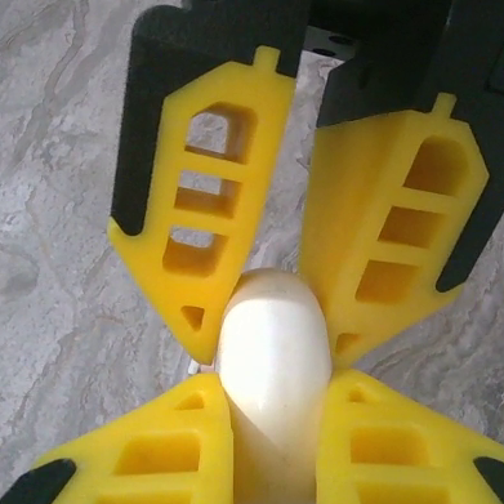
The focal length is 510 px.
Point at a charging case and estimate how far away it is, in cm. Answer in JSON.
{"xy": [270, 366], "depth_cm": 8.2}
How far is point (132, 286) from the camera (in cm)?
32.5
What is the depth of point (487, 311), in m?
0.40
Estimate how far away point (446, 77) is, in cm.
8.0
